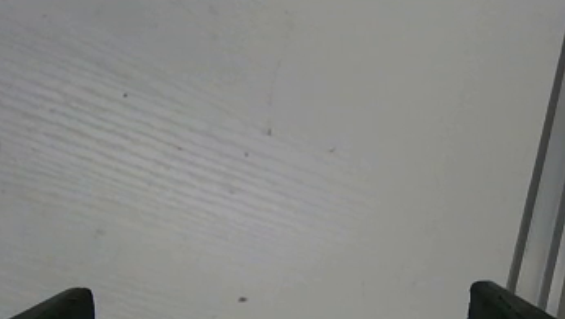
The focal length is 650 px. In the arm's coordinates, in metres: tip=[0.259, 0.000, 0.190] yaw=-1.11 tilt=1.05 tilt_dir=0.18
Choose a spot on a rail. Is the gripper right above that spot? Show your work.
Rail: at (562, 228)
Where the gripper would land: (135, 294)
Error right in the picture ~ 0.288 m
Error up in the picture ~ 0.040 m
Picture right, in the arm's axes = (cos(yaw), sin(yaw)) = (cos(-1.11), sin(-1.11)) = (0.445, -0.896)
Picture up, in the arm's axes = (-sin(yaw), cos(yaw)) = (0.896, 0.445)
Move = error right * picture right + error up * picture up = 0.288 * (0.445, -0.896) + 0.040 * (0.896, 0.445) = (0.164, -0.240) m
Goal = tip + move = (0.259, 0.000) + (0.164, -0.240) = (0.423, -0.240) m
Length of the move = sqrt(0.164**2 + (-0.240)**2) = 0.291 m
Lined up (within 0.02 m)? 0.291 >= 0.02, so no
